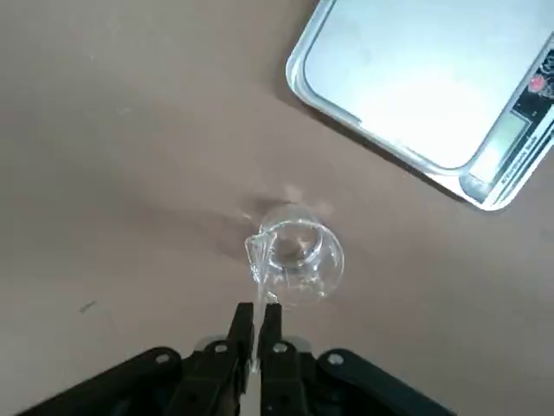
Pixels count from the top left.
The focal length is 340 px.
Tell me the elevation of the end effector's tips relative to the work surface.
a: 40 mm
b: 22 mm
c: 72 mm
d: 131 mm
d

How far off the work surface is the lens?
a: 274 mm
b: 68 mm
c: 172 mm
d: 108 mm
a

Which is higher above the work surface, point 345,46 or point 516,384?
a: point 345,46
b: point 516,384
a

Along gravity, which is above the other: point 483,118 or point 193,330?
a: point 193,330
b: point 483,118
b

